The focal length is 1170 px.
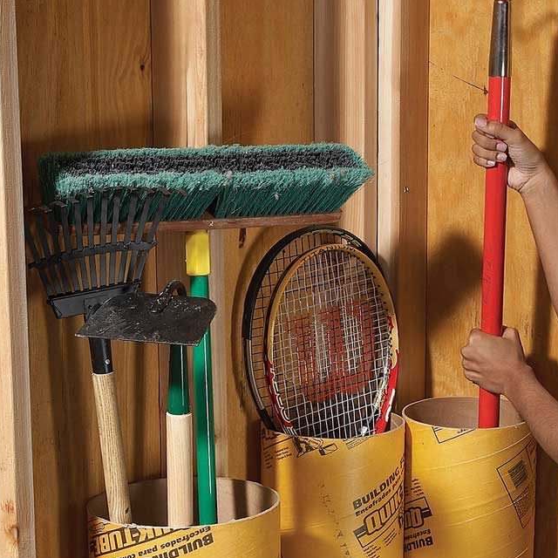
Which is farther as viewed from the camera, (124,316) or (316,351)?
(316,351)

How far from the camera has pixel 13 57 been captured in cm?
120

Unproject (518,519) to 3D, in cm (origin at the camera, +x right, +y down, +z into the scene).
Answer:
(35, 35, 167)

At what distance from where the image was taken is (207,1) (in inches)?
57.1

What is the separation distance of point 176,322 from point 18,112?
0.27 meters

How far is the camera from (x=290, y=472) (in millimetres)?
1551

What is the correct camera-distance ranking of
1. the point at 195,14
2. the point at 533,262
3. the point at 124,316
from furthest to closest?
the point at 533,262 → the point at 195,14 → the point at 124,316

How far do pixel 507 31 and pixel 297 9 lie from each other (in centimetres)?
32

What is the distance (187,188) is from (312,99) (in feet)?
1.80

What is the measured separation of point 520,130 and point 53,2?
0.67 meters

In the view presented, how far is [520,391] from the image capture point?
150cm

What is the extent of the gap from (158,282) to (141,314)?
0.85 ft

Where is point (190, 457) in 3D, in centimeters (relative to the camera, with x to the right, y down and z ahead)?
(-10, 20, 130)

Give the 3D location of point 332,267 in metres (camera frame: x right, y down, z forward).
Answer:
(0.08, -0.02, 1.66)

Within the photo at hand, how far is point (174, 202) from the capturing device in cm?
131

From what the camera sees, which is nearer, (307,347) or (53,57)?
(53,57)

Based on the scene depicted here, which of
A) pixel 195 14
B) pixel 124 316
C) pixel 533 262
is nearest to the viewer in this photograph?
pixel 124 316

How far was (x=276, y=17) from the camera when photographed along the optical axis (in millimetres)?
1688

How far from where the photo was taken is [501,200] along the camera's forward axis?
160cm

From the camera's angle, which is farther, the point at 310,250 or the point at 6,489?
the point at 310,250

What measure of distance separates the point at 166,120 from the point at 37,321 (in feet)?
1.02

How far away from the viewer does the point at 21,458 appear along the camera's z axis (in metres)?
1.24

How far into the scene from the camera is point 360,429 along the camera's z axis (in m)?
1.68
